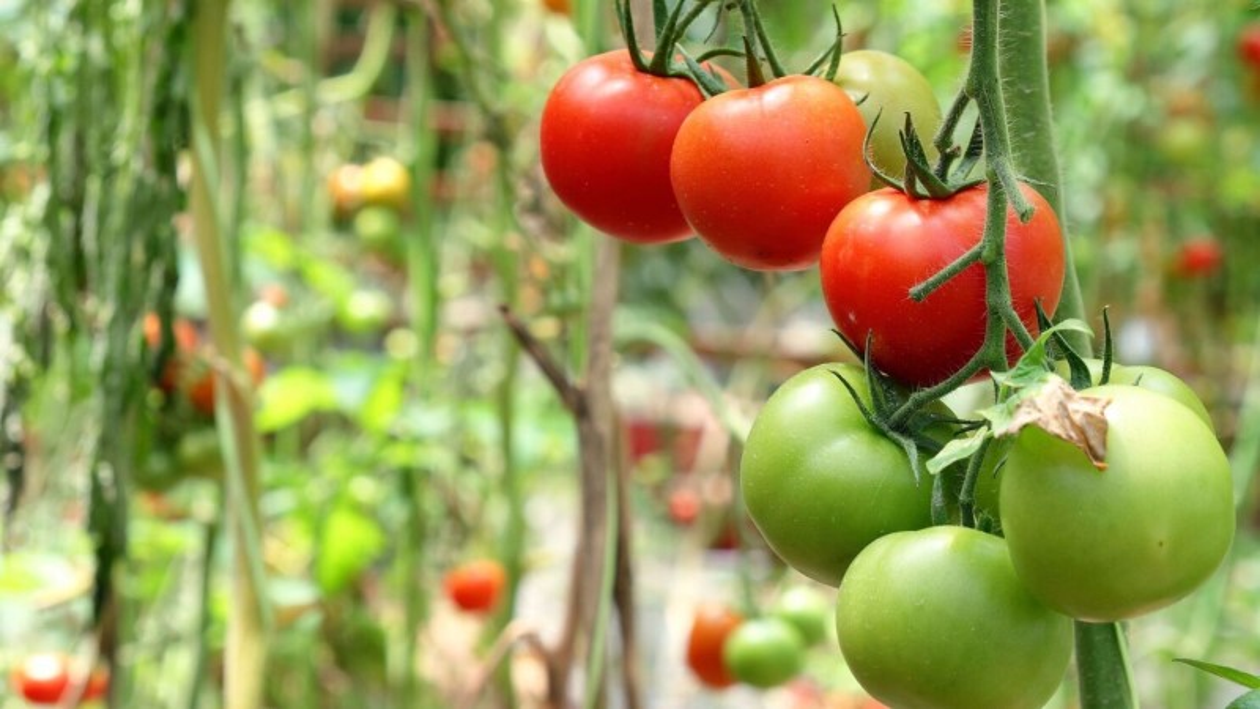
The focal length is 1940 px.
Teleop here, how wide is the green tomato at pixel [1120, 511] so I can set the jaws?
0.064 meters.

More than 0.18 meters wide: is that true of the red tomato at pixel [912, 257]? (yes/no)
No.

